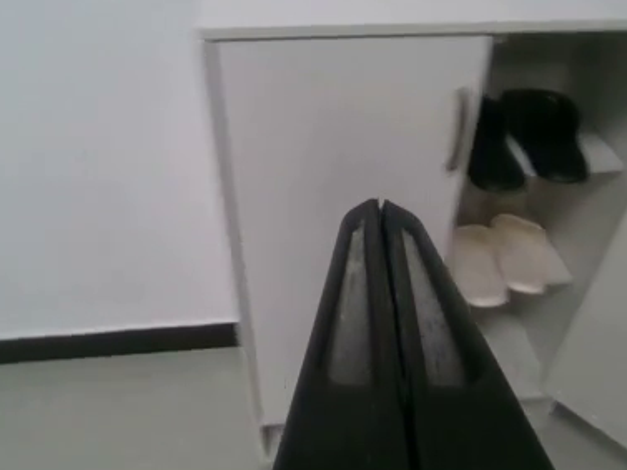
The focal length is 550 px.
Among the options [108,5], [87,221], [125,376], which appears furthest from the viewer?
[125,376]

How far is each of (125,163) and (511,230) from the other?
23.94 inches

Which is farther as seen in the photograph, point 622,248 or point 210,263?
point 210,263

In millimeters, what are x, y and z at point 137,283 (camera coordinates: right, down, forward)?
(-322, 89, 1016)

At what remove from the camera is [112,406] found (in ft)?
3.449

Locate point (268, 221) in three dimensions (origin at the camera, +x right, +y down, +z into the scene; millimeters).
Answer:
(-46, -14, 576)

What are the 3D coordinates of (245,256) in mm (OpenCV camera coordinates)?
(-74, 24, 603)

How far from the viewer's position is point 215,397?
1.062 metres

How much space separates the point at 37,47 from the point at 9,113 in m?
0.113

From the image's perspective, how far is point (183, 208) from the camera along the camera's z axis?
0.911m

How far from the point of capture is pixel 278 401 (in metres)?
0.810

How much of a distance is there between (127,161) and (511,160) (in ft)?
1.826

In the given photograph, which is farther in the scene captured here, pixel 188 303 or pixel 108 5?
pixel 188 303

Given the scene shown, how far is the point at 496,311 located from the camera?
1028 millimetres

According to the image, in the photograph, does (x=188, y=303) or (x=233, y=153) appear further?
(x=188, y=303)

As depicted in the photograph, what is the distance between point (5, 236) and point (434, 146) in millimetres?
738

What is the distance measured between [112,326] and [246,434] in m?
0.338

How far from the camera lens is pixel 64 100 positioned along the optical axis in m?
0.774

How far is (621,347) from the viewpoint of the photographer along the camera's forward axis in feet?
2.449

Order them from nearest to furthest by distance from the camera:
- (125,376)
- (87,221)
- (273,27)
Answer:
1. (273,27)
2. (87,221)
3. (125,376)

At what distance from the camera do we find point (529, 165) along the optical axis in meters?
0.677

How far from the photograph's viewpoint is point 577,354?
809mm

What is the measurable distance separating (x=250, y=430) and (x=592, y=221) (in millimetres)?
690
